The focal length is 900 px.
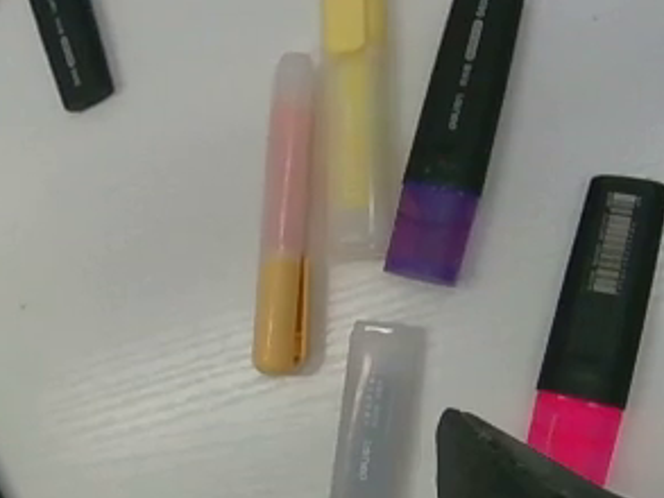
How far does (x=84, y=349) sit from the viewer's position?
1.201 feet

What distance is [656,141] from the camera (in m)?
0.311

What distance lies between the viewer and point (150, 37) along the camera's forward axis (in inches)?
14.76

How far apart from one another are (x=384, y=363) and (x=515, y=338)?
0.045 metres

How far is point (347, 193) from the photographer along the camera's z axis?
32.8 centimetres

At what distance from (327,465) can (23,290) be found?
0.155 m

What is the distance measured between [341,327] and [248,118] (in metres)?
0.091

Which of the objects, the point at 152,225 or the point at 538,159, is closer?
the point at 538,159

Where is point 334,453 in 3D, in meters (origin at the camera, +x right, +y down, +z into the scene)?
(0.001, 0.076, 0.329)

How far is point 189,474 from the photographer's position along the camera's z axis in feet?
1.131

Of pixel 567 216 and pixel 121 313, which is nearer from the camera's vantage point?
pixel 567 216

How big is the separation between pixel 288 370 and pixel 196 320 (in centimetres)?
5.0

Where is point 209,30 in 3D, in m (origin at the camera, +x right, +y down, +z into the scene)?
(-0.050, -0.088, 0.367)

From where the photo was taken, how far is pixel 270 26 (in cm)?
35.9

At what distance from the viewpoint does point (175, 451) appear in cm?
34.8

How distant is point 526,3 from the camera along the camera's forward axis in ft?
1.082

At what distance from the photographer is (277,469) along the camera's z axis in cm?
33.4

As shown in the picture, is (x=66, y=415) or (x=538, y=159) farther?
(x=66, y=415)

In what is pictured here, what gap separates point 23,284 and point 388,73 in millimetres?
178

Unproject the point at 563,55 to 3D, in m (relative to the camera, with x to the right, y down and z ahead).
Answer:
(0.077, -0.065, 0.324)

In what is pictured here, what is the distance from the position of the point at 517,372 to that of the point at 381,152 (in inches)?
3.56
